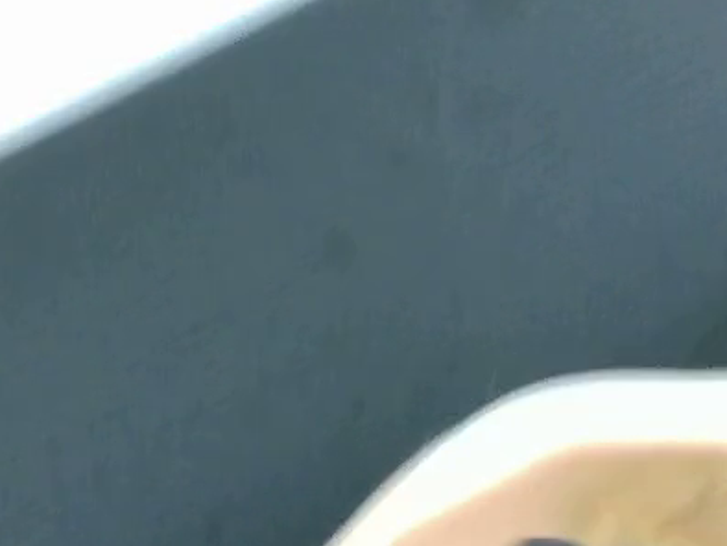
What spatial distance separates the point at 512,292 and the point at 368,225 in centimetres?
5.6

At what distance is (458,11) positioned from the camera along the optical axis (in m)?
0.458

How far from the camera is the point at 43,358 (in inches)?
14.32

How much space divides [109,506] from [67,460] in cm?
2.1

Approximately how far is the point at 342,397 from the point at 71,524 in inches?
3.84

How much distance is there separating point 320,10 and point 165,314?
14.9 centimetres

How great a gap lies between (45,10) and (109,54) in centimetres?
3.4

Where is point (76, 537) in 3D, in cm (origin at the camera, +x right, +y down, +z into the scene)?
(-8.9, 8.3, 33.9)

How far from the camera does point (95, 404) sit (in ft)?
1.176

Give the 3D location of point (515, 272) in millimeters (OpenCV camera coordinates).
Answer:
(54, 0, 402)

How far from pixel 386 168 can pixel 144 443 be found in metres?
0.138

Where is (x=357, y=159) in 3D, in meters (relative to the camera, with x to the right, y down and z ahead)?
(-0.003, -0.042, 0.419)

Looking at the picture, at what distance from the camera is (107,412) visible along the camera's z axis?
1.175 feet

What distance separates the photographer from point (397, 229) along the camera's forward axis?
40.5 cm

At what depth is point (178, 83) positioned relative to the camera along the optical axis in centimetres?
42.9

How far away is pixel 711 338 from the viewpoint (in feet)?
1.300

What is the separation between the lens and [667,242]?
41.3 centimetres

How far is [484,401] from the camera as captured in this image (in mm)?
379
